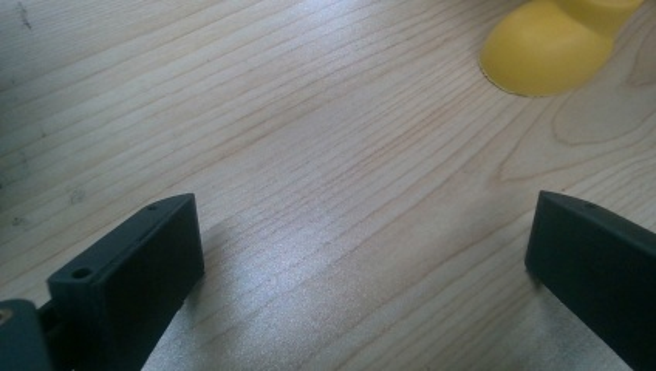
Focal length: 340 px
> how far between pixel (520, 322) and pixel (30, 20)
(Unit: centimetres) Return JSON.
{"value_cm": 21.9}
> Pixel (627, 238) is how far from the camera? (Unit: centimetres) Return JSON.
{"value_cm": 6.1}
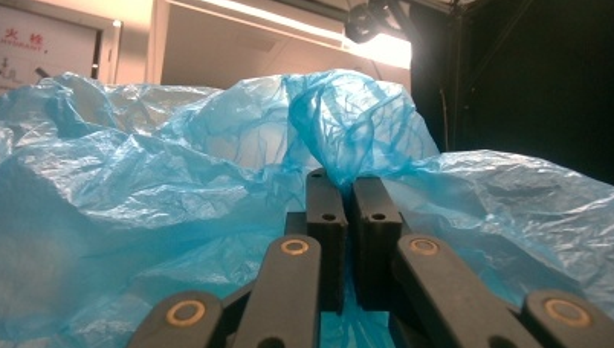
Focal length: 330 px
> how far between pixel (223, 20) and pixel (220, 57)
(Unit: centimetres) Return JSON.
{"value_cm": 27.2}
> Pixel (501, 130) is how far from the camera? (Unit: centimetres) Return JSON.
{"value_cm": 148.0}
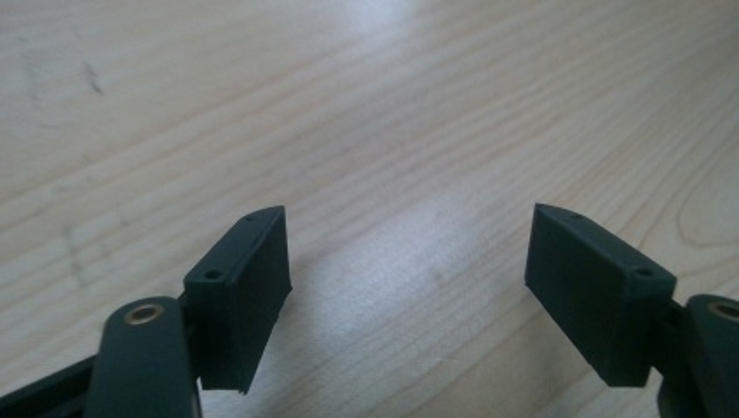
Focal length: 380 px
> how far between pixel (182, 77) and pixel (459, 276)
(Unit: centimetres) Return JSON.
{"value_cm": 14.3}
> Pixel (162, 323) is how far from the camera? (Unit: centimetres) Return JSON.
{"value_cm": 6.2}
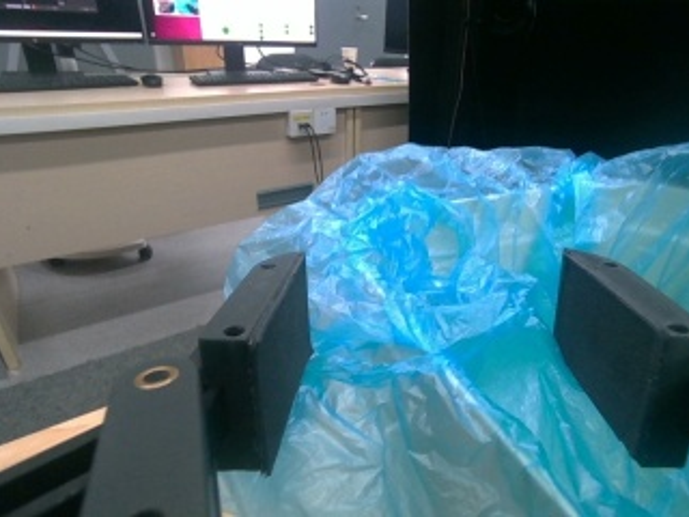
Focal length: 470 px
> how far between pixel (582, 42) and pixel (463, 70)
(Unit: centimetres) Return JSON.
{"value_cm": 34.4}
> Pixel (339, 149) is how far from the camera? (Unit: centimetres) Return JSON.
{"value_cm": 166.9}
